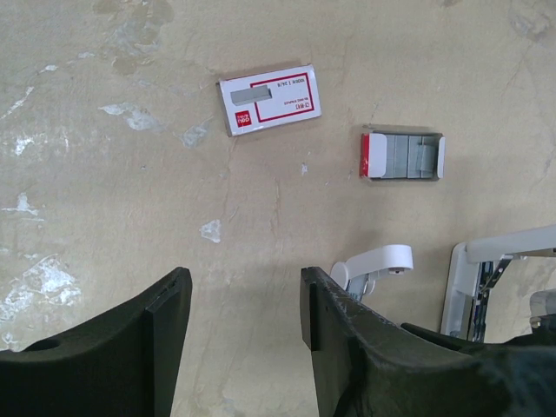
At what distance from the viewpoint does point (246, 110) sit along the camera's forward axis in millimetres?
255

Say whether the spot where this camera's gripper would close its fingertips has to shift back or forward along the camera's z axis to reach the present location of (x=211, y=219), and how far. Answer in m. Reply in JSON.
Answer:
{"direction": "forward", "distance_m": 0.126}

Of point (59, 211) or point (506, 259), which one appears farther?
point (506, 259)

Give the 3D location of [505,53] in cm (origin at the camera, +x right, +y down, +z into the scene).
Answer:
(20.3, -13.8, 33.6)

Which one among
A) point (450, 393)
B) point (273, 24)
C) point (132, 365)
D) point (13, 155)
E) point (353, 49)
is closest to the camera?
point (450, 393)

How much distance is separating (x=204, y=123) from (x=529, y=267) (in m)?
0.35

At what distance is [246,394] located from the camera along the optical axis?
304 millimetres

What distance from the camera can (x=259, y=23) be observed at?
0.868ft

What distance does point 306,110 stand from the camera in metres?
0.27

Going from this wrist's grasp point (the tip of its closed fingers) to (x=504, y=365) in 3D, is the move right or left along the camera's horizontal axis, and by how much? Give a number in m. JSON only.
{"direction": "right", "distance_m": 0.031}

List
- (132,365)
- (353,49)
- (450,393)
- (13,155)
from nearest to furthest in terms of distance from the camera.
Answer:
(450,393) < (132,365) < (13,155) < (353,49)

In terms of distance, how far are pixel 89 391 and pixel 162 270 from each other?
0.706 ft

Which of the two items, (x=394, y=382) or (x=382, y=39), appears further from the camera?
(x=382, y=39)

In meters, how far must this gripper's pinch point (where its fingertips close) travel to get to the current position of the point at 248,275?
0.14

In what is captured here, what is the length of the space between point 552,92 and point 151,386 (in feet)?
1.40

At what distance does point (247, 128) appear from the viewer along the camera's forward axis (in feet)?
0.84

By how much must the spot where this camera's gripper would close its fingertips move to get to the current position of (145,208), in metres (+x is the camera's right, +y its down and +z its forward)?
(-0.081, -0.027, 0.110)

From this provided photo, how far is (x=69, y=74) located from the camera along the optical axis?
23.2 centimetres

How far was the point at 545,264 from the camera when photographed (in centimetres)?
39.0

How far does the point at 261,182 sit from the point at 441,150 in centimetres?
15.3

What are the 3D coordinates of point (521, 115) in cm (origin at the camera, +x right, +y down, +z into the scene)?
(22.8, -8.7, 35.2)

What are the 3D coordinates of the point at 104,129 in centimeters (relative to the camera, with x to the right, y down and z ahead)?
(-11.4, -5.2, 24.3)

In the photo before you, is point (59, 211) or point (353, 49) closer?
point (59, 211)

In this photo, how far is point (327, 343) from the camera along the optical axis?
0.323 ft

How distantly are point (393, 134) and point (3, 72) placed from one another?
270mm

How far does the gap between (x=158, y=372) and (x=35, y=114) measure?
8.10 inches

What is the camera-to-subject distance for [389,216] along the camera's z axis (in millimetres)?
322
